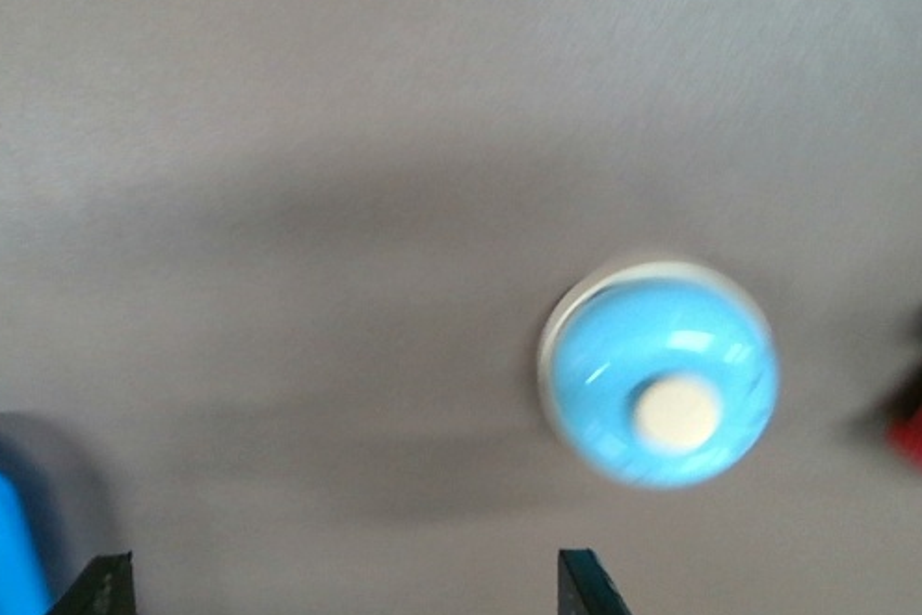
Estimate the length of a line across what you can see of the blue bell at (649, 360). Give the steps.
Actual span ≈ 6.0 cm
Edge pixels: (593, 285), (729, 467)
Apparent span = √((729 - 593)² + (467 - 285)²) = 227 px
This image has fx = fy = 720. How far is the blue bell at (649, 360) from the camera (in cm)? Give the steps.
Depth = focal length × actual span / apparent span = 720 × 6.0 / 227 = 19.0 cm
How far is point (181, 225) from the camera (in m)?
0.237
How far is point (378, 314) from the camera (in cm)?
23.2
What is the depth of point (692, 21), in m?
0.193
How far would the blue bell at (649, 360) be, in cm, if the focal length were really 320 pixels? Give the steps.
Depth = focal length × actual span / apparent span = 320 × 6.0 / 227 = 8.5 cm
